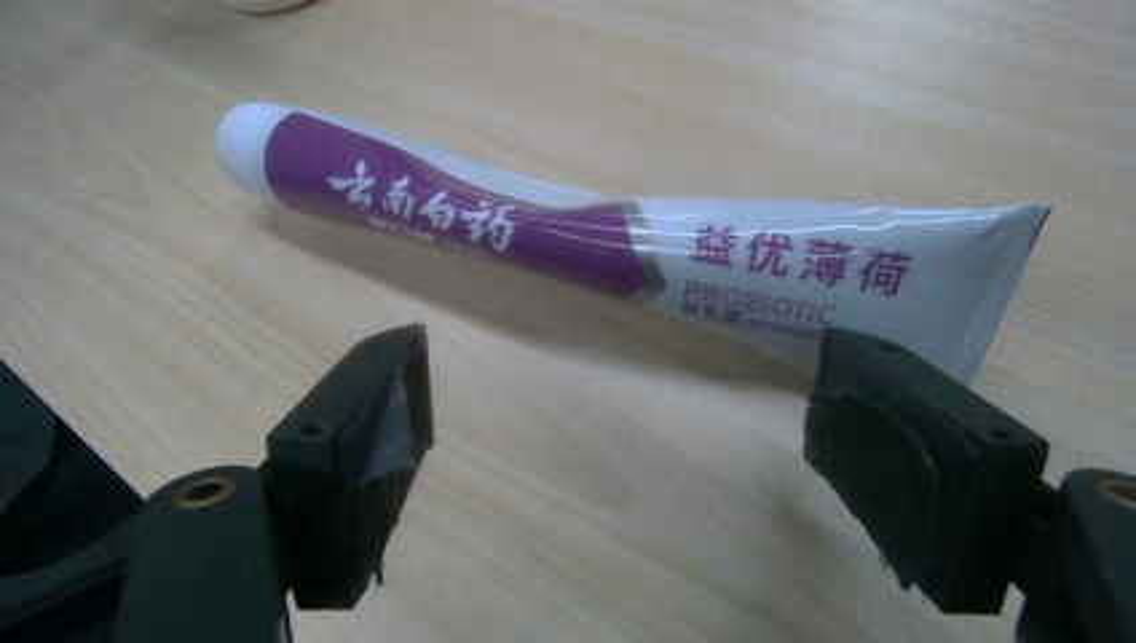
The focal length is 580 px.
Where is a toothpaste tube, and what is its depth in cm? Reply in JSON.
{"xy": [770, 271], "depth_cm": 11.2}
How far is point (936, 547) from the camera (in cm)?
6.5
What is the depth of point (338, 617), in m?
0.126
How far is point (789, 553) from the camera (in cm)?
11.7
